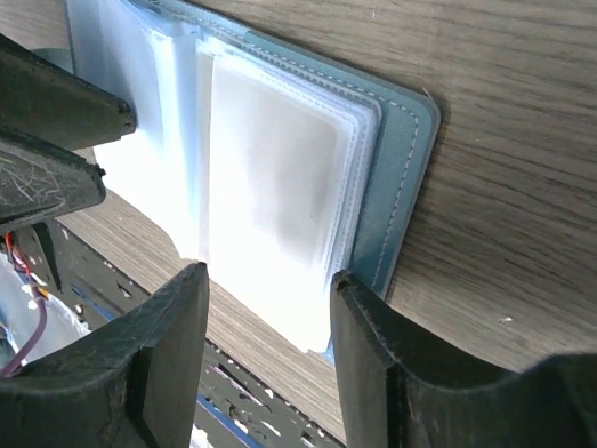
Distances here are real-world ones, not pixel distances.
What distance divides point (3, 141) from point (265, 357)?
5.39 inches

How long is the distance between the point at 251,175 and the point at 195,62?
0.038 meters

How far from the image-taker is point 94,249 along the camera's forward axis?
12.45 inches

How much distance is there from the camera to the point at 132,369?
0.074 metres

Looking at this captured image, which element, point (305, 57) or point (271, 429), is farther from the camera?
point (271, 429)

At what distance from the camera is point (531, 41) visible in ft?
0.299

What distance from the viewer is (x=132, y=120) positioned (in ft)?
0.614

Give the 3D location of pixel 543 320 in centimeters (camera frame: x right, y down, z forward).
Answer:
(5.7, 2.2, 11.7)

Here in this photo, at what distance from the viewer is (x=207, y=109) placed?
0.151 m

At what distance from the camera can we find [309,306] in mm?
164

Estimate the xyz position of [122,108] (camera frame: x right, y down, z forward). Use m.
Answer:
(-0.067, -0.044, 0.185)

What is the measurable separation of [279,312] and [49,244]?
263mm

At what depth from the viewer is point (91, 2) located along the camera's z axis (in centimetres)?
17.5

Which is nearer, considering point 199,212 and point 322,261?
point 322,261

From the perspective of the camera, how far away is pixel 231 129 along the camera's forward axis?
14.7cm

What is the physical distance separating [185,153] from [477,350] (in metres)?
0.110

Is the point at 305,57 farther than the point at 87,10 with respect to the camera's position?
No
